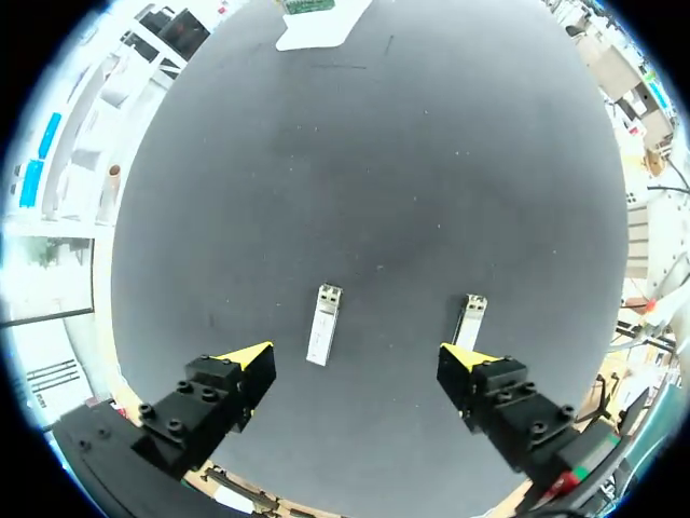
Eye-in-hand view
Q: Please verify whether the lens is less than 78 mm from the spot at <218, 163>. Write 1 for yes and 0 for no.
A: 0
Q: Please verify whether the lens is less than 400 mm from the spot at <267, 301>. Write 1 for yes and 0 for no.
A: 1
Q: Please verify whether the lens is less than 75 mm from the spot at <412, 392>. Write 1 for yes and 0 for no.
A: 0
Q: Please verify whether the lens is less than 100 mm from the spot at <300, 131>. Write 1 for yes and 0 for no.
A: 0
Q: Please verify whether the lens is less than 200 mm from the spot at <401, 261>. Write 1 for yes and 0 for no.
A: 1
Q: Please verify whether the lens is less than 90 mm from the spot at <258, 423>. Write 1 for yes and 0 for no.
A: 0
